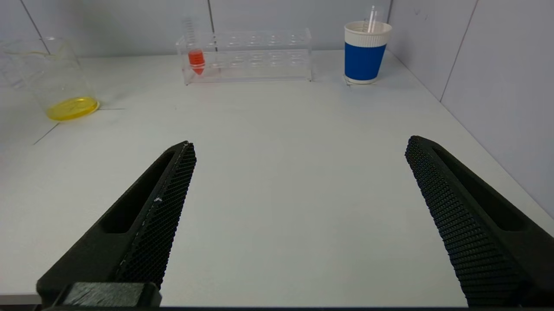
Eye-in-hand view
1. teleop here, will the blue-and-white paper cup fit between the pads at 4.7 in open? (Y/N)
Y.
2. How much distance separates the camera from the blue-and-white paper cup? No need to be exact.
Approximately 18 in.
